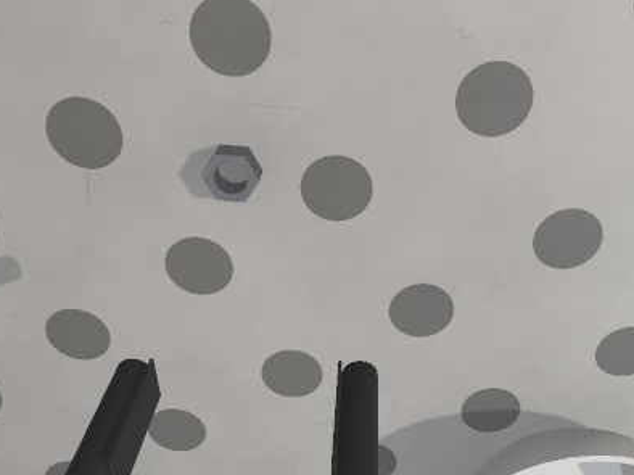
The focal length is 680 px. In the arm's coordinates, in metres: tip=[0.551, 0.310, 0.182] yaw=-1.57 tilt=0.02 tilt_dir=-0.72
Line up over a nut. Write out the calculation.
Nut: pixel (224, 185)
Spot straight below the gripper: (295, 165)
Offset right in the image ≈ -0.023 m
Offset up in the image ≈ -0.005 m
Image right, in the arm's axes = (cos(yaw), sin(yaw)) = (cos(-1.57), sin(-1.57)) = (0.001, -1.000)
Image up, in the arm's axes = (-sin(yaw), cos(yaw)) = (1.000, 0.001)
Move = offset right · image right + offset up · image up = -0.023 · (0.001, -1.000) + (-0.005) · (1.000, 0.001) = (-0.005, 0.023) m
New position = tip + move = (0.551, 0.310) + (-0.005, 0.023) = (0.546, 0.333) m
Distance to move = √((-0.005)² + 0.023²) = 0.024 m
Lined up before the move (within 0.02 m)? 0.024 ≥ 0.02, so no
